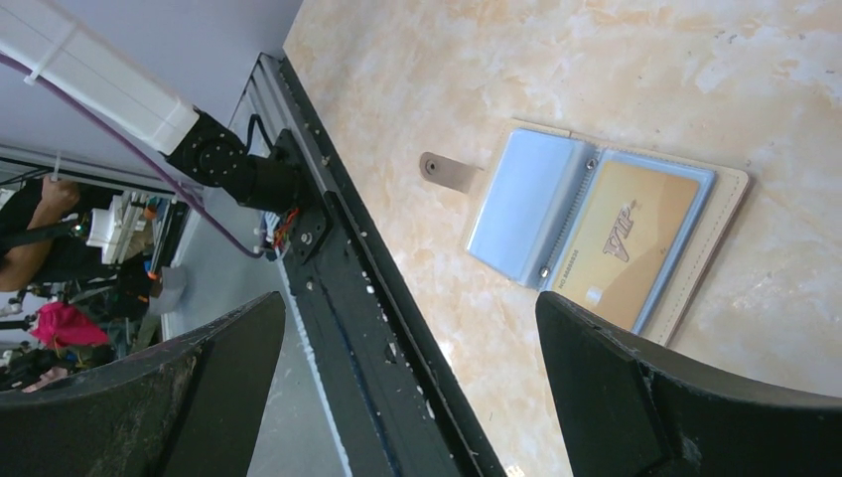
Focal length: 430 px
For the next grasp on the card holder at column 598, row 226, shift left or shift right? Right.
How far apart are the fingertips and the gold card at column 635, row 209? Approximately 15.1 centimetres.
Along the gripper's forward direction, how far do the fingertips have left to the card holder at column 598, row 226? Approximately 8.5 centimetres.
